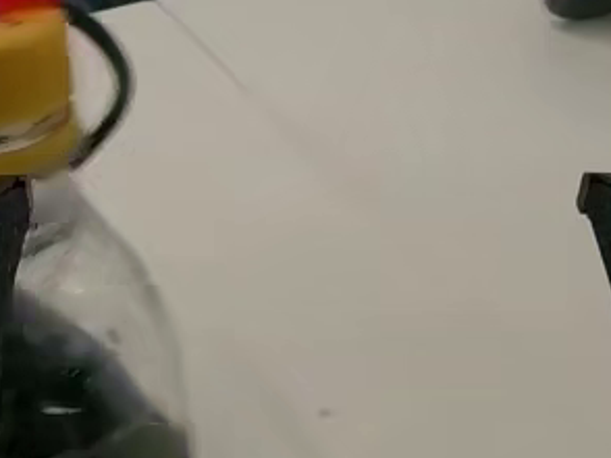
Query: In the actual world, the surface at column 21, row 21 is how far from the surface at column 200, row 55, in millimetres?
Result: 508 mm.
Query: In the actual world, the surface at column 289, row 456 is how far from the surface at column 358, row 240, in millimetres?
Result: 134 mm.
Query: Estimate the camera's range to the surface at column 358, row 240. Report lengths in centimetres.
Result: 43.6 cm.
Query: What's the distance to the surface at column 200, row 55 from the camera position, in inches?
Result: 23.8 in.
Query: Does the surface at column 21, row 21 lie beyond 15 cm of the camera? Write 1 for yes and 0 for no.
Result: 0
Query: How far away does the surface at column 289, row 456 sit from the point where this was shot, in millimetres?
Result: 338 mm.
